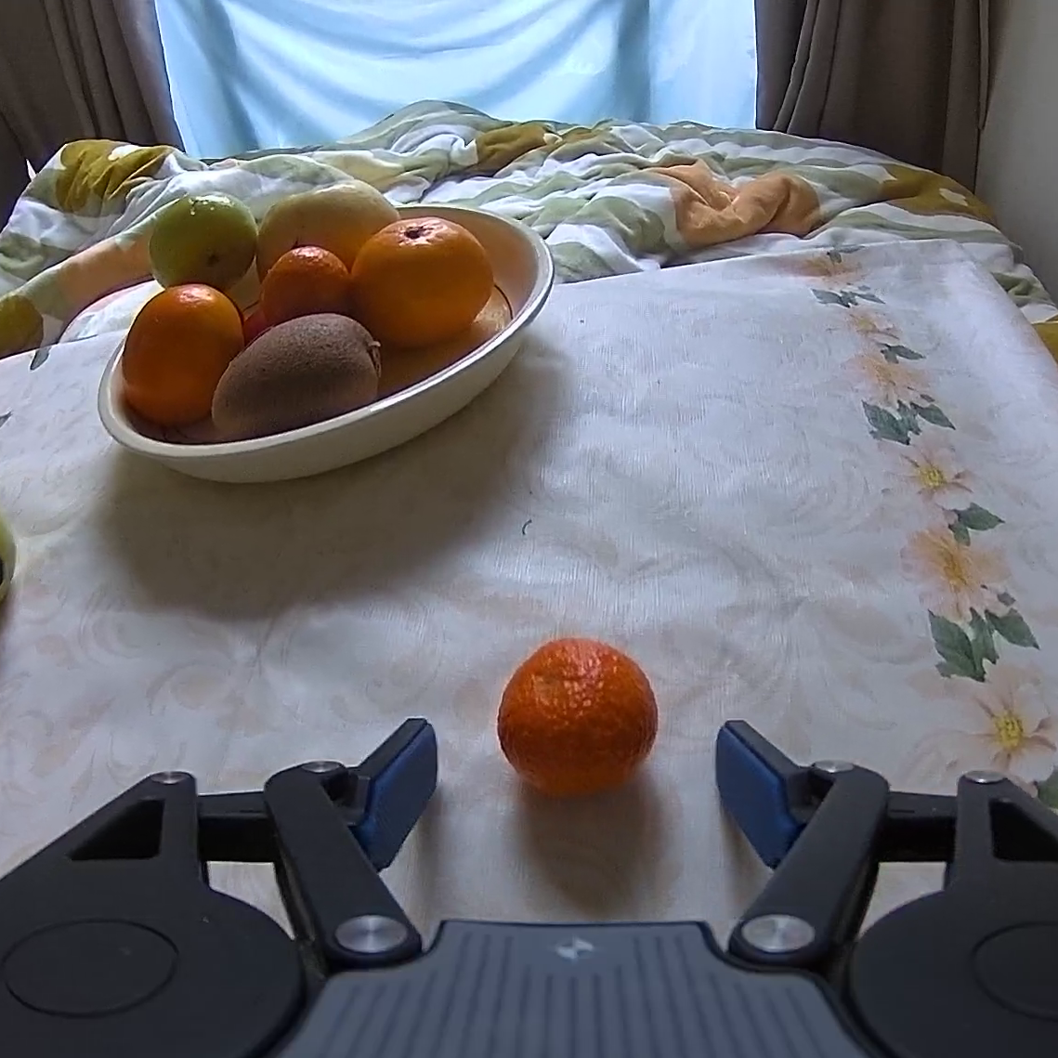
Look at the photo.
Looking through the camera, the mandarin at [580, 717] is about 6 inches away.
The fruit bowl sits 8 inches from the camera.
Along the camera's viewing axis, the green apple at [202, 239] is 10 inches out.
